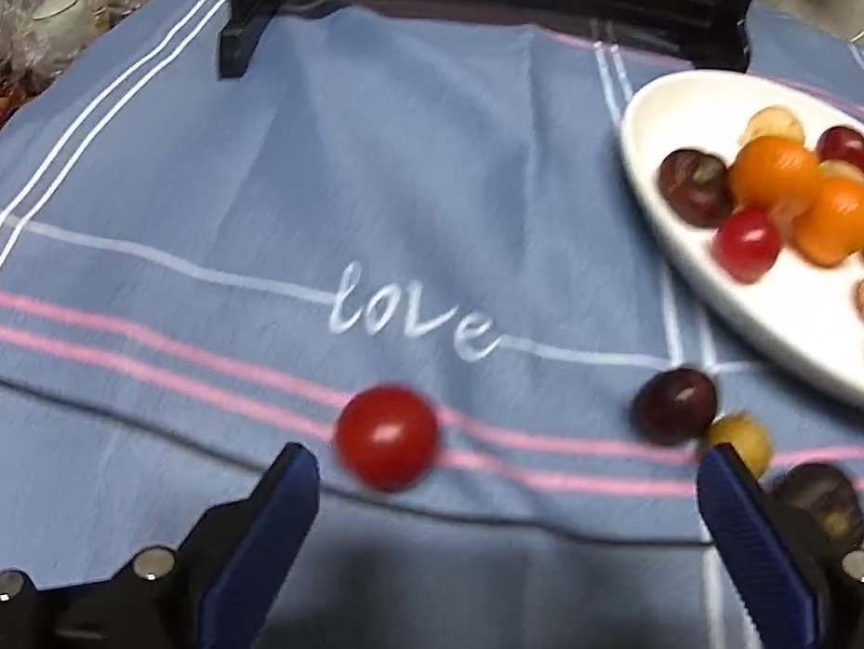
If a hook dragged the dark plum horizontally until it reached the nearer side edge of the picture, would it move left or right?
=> right
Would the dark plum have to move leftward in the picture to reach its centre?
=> yes
